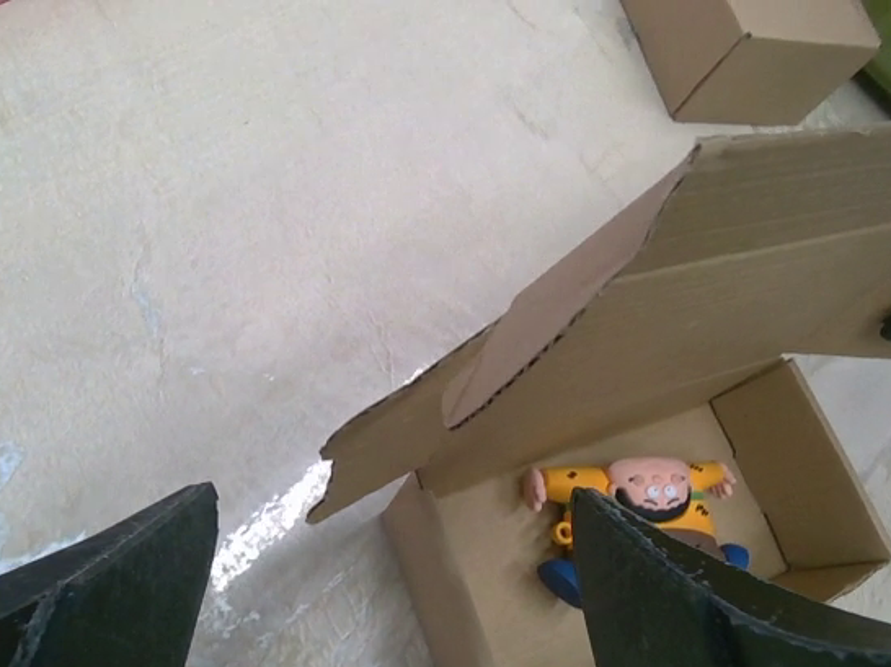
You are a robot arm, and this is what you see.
Could you estimate how far the box at 730,61 is from the fingertips of the gripper? Report lengths in inches. 13.1 inches
